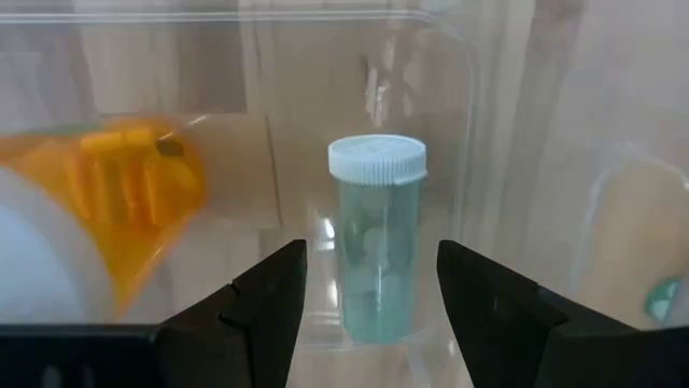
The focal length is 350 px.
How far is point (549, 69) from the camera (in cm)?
11.5
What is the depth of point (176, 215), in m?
0.112
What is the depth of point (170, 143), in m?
0.110
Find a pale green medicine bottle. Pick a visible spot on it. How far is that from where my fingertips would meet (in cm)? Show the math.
Where the fingertips would meet: at (379, 257), depth ≈ 11.0 cm
Pale green medicine bottle: at (377, 162), depth ≈ 10.0 cm
Forward = object depth - fingertip depth = 10.0 - 11.0 = -1.0 cm
Right of the fingertips ≈ -0.1 cm
Down from the fingertips ≈ -2.9 cm
Distance = √(forward² + right² + down²) = √((-1.0)² + (-0.1)² + (-2.9)²) = 3.1 cm
